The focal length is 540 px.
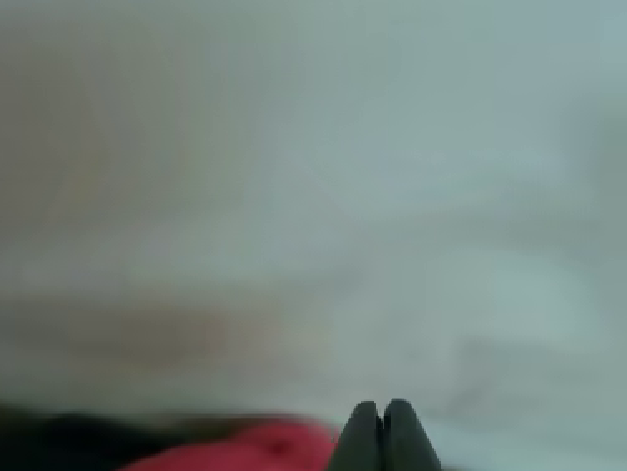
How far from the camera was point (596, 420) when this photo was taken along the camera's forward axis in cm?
17.5

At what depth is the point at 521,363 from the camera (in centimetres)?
16.9

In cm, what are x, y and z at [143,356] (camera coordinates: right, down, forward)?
(-6.2, 4.5, 21.2)

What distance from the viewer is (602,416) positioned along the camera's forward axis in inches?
6.80

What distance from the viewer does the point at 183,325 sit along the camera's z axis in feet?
0.654

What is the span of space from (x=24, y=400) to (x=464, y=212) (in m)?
0.202

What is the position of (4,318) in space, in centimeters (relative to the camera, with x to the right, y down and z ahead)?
(-11.5, 3.1, 22.1)

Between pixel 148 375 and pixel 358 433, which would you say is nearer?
pixel 358 433

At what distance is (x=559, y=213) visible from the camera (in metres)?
0.147

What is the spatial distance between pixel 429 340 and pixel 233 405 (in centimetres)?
8.5

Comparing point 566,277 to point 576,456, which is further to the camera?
point 576,456

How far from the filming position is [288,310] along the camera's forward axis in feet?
0.607

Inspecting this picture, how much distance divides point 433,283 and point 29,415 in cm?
18.9

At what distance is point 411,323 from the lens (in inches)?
6.83

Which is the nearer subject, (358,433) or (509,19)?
(358,433)

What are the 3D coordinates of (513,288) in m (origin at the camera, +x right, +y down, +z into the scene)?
(0.061, 0.016, 0.159)

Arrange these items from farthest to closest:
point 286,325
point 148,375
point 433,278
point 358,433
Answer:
point 148,375
point 286,325
point 433,278
point 358,433

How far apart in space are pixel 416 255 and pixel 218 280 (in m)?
0.068

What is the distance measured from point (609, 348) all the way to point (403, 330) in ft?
0.214

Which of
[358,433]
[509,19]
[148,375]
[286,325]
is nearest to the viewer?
[358,433]

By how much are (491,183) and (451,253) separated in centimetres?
2.5

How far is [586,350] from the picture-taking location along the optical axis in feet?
0.524

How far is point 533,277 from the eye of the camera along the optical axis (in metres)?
0.155
